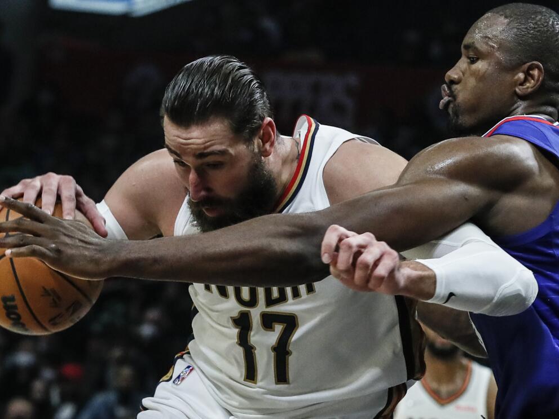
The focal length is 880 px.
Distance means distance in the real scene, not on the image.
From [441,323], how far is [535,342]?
0.71m

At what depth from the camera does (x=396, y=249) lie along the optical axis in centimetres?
250

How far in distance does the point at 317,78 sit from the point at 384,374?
9.43 m

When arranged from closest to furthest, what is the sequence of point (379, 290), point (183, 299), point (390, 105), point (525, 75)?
point (379, 290) < point (525, 75) < point (183, 299) < point (390, 105)

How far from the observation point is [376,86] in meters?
12.2

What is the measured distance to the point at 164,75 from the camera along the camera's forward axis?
12.2 m

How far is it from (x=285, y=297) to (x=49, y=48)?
1034 centimetres

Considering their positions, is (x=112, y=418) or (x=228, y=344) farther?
(x=112, y=418)

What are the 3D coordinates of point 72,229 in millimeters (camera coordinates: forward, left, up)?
(2540, 598, -59)

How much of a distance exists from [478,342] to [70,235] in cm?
158

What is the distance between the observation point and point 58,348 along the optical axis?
9340mm

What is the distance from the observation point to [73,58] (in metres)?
12.5

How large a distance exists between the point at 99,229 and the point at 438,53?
10.1 meters

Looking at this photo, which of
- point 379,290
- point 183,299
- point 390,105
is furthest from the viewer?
point 390,105

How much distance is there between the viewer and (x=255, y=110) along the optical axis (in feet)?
9.87

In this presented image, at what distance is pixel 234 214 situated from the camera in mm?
3001

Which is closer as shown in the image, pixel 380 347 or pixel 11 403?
pixel 380 347

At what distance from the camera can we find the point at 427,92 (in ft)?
39.9

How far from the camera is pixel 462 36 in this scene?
12.9 metres

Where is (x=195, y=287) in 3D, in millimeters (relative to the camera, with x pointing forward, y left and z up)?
(3304, 316, -293)

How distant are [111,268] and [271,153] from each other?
843 millimetres

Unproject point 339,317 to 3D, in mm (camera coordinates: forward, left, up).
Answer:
(3028, -208, -371)

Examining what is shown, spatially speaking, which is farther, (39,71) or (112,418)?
(39,71)
